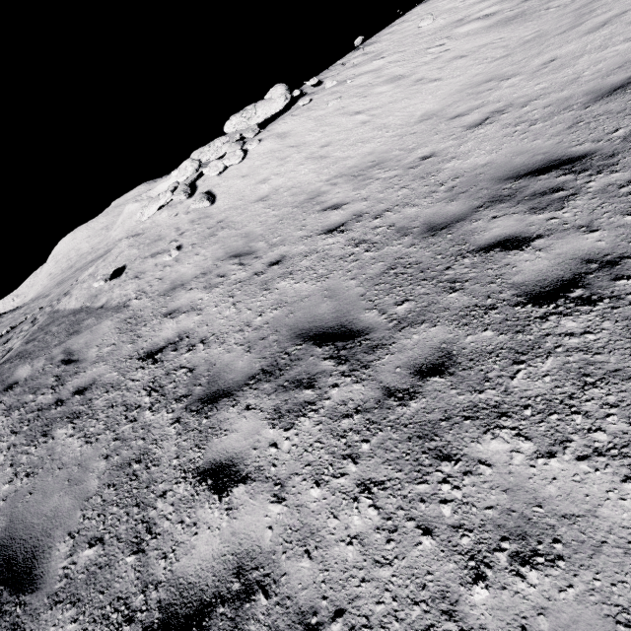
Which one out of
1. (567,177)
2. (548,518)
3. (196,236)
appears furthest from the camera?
(196,236)

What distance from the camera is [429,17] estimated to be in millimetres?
14492

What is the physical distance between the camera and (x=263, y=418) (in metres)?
3.42

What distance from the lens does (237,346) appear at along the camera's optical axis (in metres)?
4.82

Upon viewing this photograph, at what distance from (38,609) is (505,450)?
13.8ft

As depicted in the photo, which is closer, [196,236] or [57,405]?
[57,405]

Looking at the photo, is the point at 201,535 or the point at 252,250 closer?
the point at 201,535

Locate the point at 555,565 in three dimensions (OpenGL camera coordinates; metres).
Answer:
(1.28, -1.34, -1.69)

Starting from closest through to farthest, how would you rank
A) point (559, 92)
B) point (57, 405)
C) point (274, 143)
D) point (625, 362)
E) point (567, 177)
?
point (625, 362)
point (567, 177)
point (57, 405)
point (559, 92)
point (274, 143)

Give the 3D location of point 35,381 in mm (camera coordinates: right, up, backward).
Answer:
(-5616, -1313, -6316)

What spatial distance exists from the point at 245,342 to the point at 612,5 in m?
12.5

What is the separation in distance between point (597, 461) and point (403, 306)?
223cm

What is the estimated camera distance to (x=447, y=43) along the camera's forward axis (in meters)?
11.8

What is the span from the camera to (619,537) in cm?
166

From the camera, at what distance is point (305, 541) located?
7.66 ft

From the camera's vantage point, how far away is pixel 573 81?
644 cm

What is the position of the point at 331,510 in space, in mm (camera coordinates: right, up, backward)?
(124, -1489, -2412)

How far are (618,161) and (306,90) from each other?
51.0ft

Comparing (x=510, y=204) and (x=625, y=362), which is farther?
(x=510, y=204)

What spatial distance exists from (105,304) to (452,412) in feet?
31.0

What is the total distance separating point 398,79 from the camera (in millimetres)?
11383

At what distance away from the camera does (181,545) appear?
2.77 m

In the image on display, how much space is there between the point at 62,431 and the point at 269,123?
1476 centimetres
